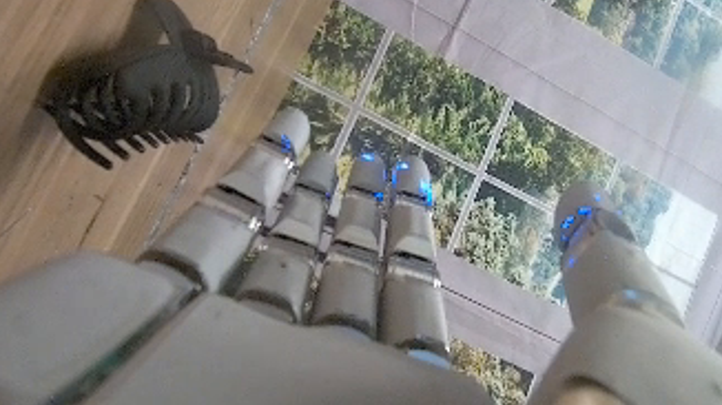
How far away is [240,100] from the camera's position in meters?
0.466

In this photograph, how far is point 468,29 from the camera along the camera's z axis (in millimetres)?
708

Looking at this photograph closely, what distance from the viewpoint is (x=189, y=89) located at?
0.223 meters

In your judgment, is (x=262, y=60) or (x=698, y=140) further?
(x=698, y=140)

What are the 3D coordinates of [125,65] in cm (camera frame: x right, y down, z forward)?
(-8.1, -4.4, 18.8)

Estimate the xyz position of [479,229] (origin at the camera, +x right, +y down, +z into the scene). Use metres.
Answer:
(0.174, 0.036, 0.698)

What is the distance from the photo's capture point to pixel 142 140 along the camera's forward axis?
0.218 meters

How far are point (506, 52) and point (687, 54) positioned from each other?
309 mm

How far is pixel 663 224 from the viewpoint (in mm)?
720

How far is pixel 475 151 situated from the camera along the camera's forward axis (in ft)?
2.301

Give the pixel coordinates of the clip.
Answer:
(142, 82)

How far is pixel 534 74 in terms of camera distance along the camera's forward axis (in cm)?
71.2

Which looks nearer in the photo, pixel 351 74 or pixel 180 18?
pixel 180 18

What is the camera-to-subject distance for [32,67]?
0.177 metres

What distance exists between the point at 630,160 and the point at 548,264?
0.201m

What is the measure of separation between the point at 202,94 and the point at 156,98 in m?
0.035

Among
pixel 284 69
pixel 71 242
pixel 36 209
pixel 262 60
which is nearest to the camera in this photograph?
pixel 36 209

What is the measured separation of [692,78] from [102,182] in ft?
2.699
